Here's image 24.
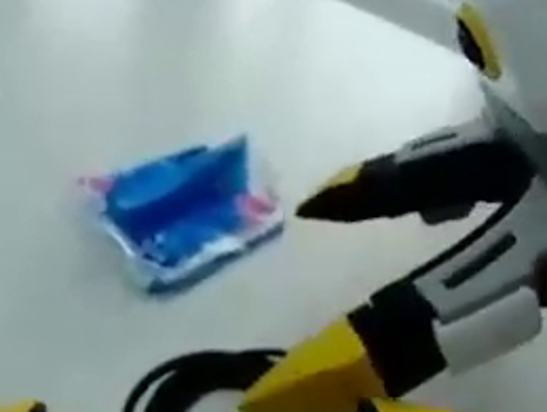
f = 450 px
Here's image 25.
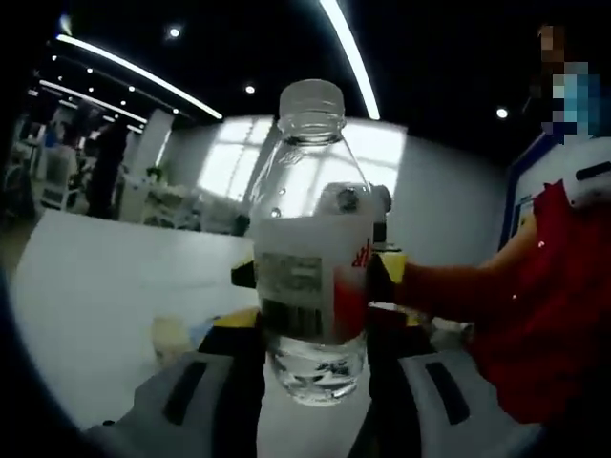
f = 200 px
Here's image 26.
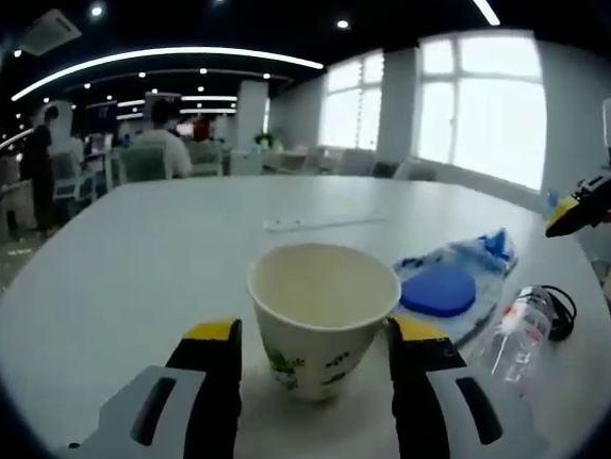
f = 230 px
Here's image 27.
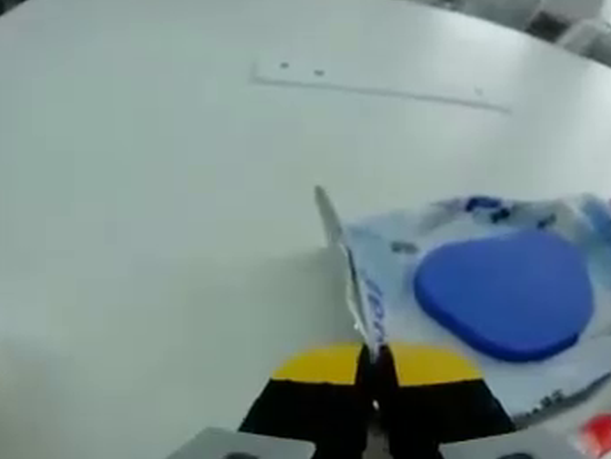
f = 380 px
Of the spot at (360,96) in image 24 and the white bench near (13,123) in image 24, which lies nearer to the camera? The white bench near (13,123) in image 24.
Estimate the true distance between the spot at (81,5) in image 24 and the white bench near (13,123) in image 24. Approx. 52.4 centimeters.
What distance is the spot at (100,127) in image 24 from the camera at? Approx. 38.2 centimeters.
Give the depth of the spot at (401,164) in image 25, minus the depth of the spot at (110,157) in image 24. 205.9 centimeters.
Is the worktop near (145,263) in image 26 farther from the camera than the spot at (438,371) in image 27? Yep.
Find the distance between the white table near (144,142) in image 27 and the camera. Approx. 22.2 centimeters.
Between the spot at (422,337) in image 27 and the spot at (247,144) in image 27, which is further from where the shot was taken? The spot at (247,144) in image 27.
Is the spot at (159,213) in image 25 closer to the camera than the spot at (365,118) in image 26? Yep.
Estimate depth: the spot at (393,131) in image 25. Approx. 250.2 centimeters.
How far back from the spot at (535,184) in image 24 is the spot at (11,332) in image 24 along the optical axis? Approx. 6.1 centimeters.
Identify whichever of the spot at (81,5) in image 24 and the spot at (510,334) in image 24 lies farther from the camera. The spot at (81,5) in image 24.
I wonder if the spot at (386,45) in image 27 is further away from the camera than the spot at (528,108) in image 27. Yep.
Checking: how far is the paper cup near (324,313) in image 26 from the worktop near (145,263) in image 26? Approx. 22.9 centimeters.
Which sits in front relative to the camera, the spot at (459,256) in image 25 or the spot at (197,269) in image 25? The spot at (197,269) in image 25.
